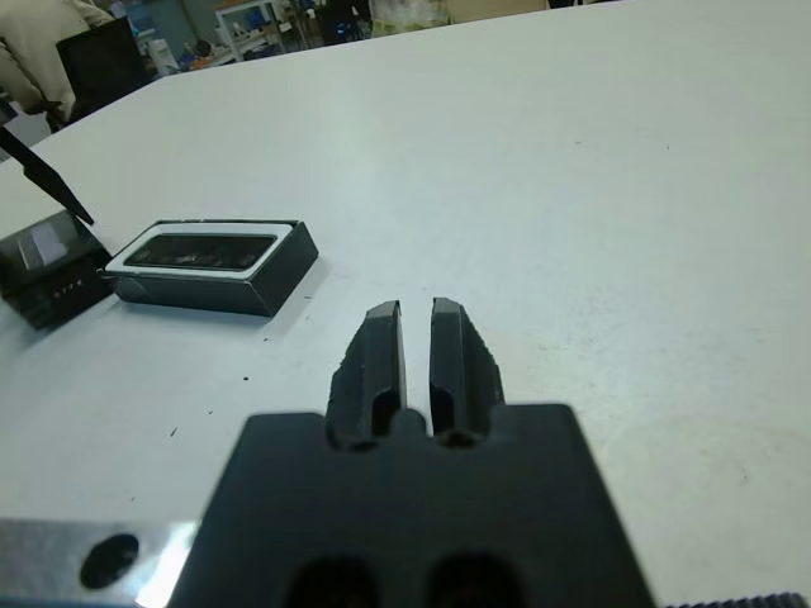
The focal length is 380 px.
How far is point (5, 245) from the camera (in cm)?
23.7
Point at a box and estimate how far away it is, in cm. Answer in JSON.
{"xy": [207, 265], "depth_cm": 18.1}
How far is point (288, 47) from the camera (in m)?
3.51
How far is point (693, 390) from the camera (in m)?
0.11
